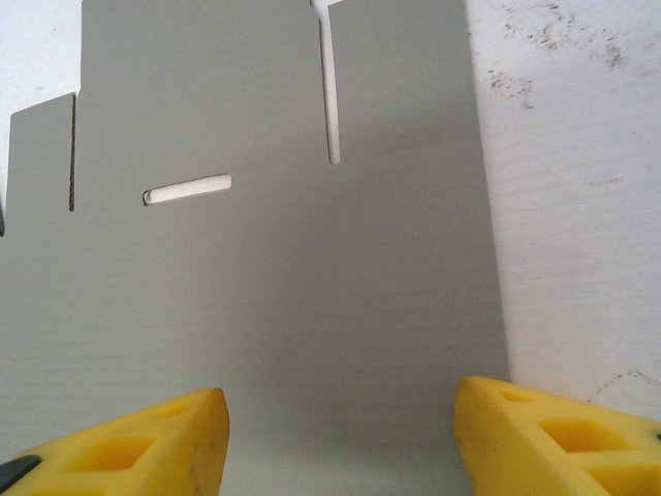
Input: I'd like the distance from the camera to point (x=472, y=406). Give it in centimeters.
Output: 8.6 centimeters
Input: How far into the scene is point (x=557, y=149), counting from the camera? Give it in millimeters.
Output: 91 millimeters
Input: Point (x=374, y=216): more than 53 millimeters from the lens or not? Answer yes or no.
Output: yes
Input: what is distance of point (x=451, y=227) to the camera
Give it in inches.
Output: 3.8 inches
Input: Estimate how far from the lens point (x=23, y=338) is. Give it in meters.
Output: 0.151 meters
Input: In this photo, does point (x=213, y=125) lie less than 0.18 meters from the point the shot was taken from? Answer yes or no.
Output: yes
